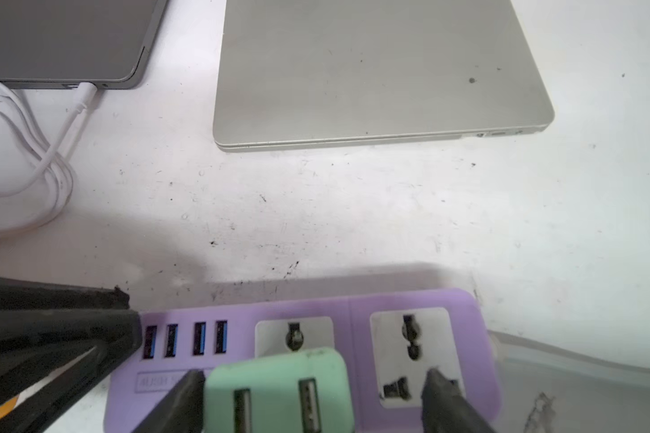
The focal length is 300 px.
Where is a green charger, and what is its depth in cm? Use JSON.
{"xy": [277, 401], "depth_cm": 7.7}
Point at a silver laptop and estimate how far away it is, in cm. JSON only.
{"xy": [393, 55], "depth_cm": 20.8}
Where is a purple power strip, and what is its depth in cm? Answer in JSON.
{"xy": [143, 378], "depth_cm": 12.5}
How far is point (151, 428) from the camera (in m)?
0.070
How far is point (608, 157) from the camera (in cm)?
18.6
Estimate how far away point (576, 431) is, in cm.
13.7
